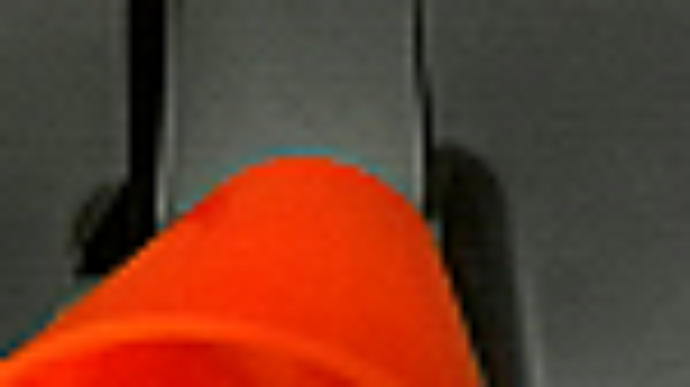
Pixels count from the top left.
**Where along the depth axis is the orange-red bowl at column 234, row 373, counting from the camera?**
14.1 cm.

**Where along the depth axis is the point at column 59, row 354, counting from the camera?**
10.6 cm.

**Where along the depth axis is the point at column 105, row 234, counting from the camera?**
51.8 cm.

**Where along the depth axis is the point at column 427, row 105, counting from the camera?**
43.0 cm.

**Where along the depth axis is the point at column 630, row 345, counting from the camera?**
39.2 cm.

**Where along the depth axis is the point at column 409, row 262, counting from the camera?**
15.1 cm.

